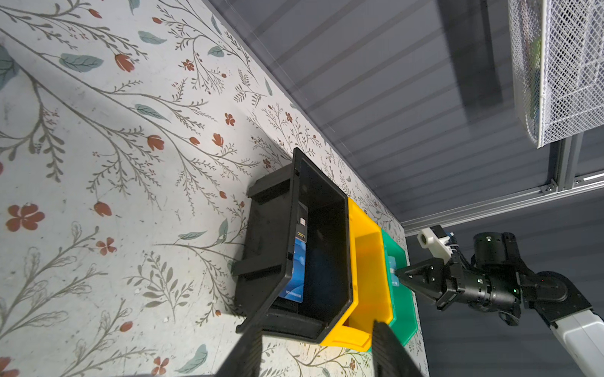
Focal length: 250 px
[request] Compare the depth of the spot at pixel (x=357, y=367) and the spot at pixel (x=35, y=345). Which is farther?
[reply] The spot at pixel (x=357, y=367)
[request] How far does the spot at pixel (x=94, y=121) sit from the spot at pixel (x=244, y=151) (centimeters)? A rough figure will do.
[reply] Roughly 16 cm
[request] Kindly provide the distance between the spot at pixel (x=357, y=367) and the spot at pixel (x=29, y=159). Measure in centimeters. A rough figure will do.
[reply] Roughly 44 cm
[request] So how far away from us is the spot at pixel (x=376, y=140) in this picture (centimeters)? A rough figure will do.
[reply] Roughly 60 cm
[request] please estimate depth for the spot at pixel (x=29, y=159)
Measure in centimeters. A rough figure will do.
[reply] Roughly 17 cm
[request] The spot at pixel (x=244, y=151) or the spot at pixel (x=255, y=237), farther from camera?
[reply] The spot at pixel (x=244, y=151)
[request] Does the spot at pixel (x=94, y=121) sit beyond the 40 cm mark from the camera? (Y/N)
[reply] N
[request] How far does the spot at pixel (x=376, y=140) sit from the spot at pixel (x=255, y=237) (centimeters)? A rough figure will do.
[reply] Roughly 42 cm
